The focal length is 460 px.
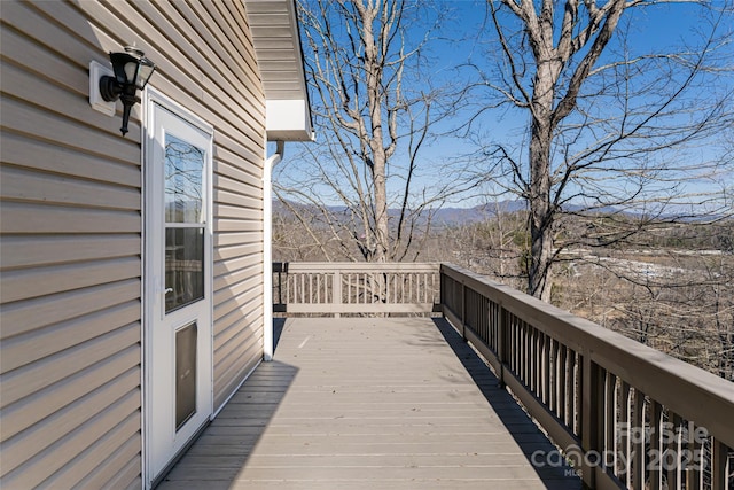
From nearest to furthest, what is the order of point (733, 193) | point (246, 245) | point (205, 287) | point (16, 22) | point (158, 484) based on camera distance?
point (16, 22) → point (158, 484) → point (205, 287) → point (246, 245) → point (733, 193)

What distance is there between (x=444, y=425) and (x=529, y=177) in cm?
450

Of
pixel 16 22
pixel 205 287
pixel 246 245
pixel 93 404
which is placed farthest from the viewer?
pixel 246 245

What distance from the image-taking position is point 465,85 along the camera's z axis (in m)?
7.24

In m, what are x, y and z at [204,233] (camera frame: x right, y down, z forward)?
(-1.11, -0.08, 3.12)

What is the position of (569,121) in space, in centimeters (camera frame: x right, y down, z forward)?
(293, -180, 660)

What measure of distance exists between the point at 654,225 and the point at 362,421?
5.06 meters

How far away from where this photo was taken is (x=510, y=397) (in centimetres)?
367

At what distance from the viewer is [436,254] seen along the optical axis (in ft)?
37.3

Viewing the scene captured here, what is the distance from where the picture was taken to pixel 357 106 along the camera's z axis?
34.4 ft

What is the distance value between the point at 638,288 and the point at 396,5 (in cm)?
750

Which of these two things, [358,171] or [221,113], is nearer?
[221,113]

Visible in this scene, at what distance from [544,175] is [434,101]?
428 centimetres

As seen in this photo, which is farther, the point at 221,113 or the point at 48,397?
the point at 221,113

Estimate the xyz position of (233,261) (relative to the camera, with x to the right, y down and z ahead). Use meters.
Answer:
(-1.12, 0.13, 3.80)

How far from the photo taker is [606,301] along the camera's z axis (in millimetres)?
7547

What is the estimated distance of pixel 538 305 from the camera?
3021mm

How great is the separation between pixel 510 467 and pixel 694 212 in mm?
5122

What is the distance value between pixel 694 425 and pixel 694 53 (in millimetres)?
6223

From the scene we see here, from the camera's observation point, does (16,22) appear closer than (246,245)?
Yes

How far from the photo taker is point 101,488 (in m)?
1.88

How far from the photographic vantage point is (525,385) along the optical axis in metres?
3.32

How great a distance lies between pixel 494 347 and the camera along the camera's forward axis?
13.7 ft
